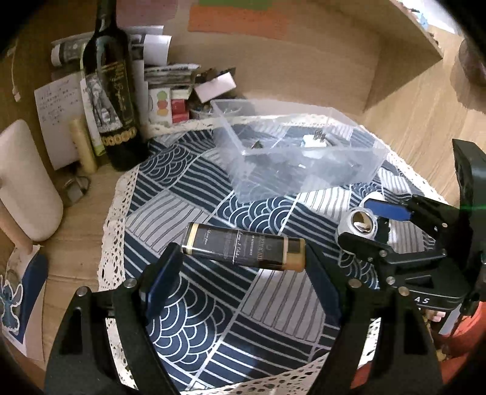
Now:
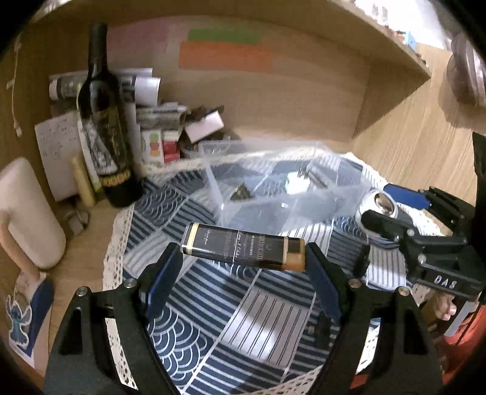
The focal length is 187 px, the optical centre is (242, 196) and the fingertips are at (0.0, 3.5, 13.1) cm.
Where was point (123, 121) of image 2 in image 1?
[130, 79]
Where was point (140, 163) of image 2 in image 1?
[146, 123]
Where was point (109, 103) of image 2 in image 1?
[116, 58]
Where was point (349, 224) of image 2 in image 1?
[366, 191]
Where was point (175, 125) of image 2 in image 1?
[186, 83]
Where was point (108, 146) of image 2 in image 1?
[114, 101]
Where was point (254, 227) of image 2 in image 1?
[272, 186]
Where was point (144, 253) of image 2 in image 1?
[149, 214]
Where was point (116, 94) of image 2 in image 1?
[124, 48]
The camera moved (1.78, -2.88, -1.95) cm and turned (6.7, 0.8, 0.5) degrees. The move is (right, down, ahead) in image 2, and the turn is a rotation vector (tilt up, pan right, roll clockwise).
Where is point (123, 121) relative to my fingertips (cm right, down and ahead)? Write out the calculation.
In image 1: (130, 79)
Lens distortion: too large to triangulate
Depth ≈ 21.5 cm
Right of the camera ≈ -17.4 cm
Down from the camera ≈ -10.8 cm
From the fingertips = (right, down, depth) − fingertips = (-17.4, -10.8, 21.5) − (0.0, 3.5, 13.1) = (-17.4, -14.3, 8.4) cm
Between the fingers? no
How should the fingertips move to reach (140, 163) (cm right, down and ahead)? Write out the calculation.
In image 1: (146, 123)
Lens distortion: too large to triangulate
Depth ≈ 29.2 cm
Right of the camera ≈ -18.1 cm
Down from the camera ≈ -5.8 cm
From the fingertips = (right, down, depth) − fingertips = (-18.1, -5.8, 29.2) − (0.0, 3.5, 13.1) = (-18.1, -9.3, 16.1) cm
Between the fingers? no
